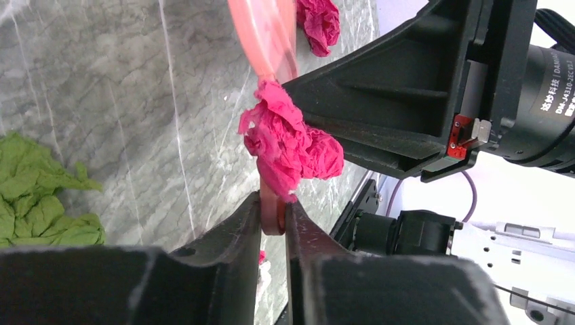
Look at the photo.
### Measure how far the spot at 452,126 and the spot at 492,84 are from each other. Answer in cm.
about 2.3 cm

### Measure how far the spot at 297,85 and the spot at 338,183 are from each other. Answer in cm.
about 31.0 cm

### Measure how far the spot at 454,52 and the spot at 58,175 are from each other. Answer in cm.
about 20.0 cm

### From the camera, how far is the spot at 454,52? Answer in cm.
about 12.9 cm

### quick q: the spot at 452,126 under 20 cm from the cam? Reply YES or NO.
YES

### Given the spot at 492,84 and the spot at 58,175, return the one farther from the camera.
the spot at 58,175

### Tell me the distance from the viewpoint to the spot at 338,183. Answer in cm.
about 43.5 cm

